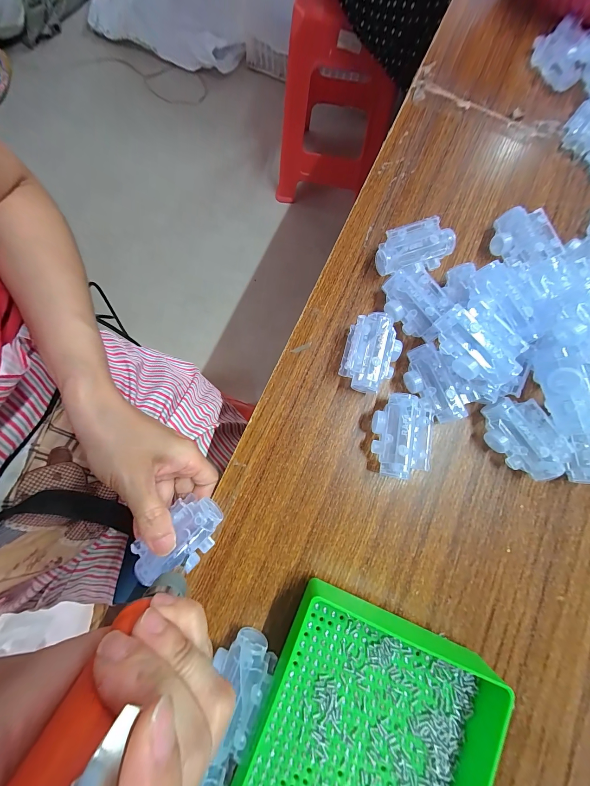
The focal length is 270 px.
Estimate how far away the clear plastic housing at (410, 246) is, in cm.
25.9
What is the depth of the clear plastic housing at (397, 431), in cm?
23.4
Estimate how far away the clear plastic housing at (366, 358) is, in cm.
24.5
